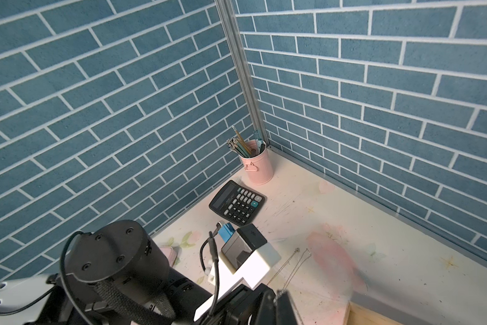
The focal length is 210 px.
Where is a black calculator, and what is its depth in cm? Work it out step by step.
Pixel: (235, 203)
Endpoints: (217, 193), (256, 214)
Size in pixels = √((256 − 217)² + (214 − 193)²) = 44 px
True size ≈ 14.9 cm
Distance = focal length × true size ÷ size in pixels = 210 × 14.9 ÷ 44 = 71.1 cm
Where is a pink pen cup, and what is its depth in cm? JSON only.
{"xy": [256, 165], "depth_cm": 67.5}
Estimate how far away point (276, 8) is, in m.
0.491
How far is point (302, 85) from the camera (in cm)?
57.1
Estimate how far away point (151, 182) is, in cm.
67.9
